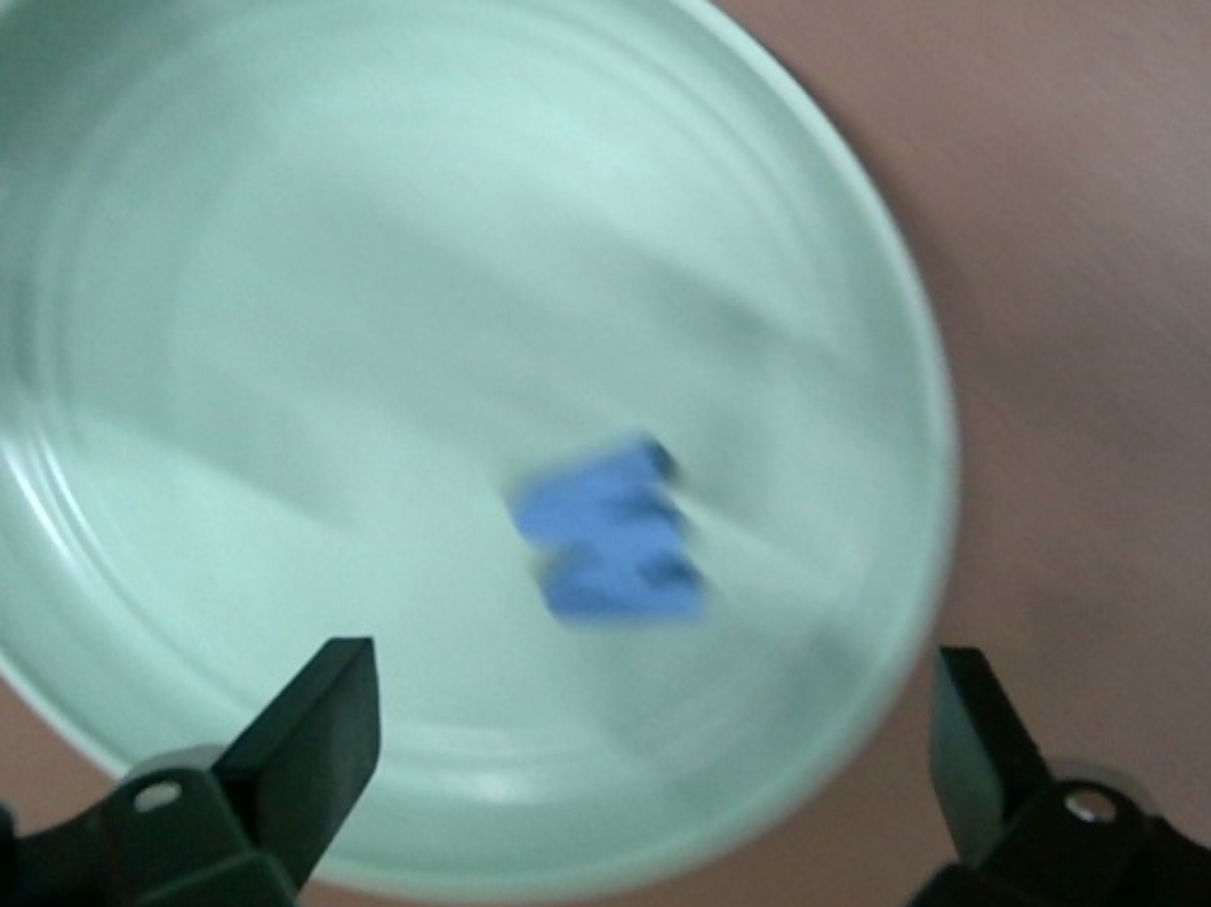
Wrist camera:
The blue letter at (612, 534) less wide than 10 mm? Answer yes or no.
no
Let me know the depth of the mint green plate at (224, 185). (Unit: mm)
I'd say 179 mm.
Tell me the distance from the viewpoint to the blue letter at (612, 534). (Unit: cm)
Maybe 18.8 cm.
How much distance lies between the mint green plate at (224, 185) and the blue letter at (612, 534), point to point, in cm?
They're about 10.1 cm apart.
